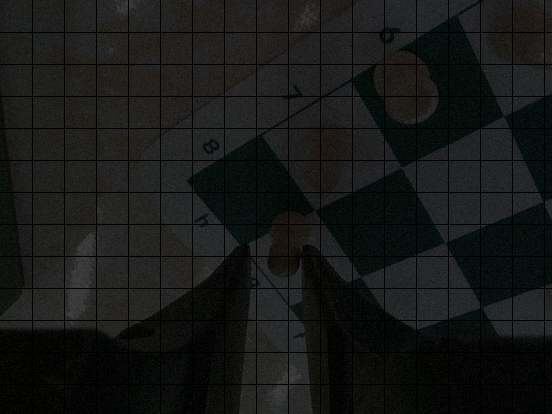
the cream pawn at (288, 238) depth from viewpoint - 5.9 in
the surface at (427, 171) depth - 5.7 in
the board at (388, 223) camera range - 6.2 in
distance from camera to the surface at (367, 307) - 3.5 in
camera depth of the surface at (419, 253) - 6.3 in
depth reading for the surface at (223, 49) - 5.4 in
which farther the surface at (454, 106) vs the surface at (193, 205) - the surface at (193, 205)
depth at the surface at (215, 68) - 5.5 in
